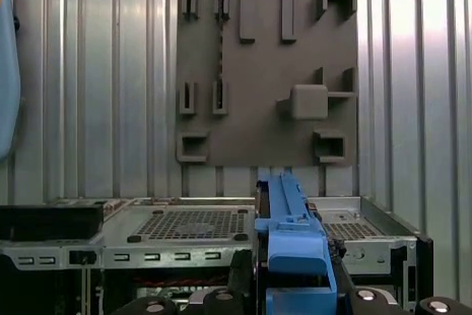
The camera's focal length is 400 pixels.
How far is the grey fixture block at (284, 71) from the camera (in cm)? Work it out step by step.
Actual size ≈ 20.0 cm
Edges: (177, 71), (356, 71)
Size in pixels = 356 - 177 = 179 px
Depth = focal length * actual size / size in pixels = 400 * 20.0 / 179 = 44.7 cm
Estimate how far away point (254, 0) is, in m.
0.454
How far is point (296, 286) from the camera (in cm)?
13.0
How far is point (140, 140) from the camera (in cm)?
45.9
